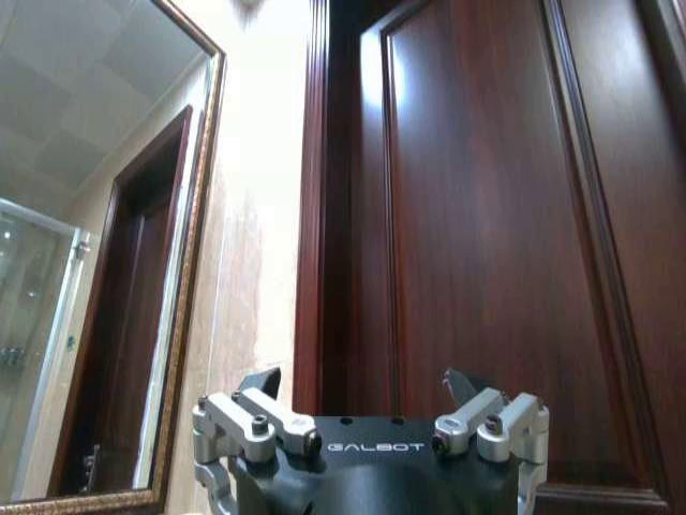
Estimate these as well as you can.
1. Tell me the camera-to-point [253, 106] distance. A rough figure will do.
About 126 centimeters
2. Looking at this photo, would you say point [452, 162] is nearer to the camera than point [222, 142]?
Yes
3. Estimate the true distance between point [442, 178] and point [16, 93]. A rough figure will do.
About 215 centimeters
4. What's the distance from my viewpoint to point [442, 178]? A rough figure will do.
About 83 centimeters
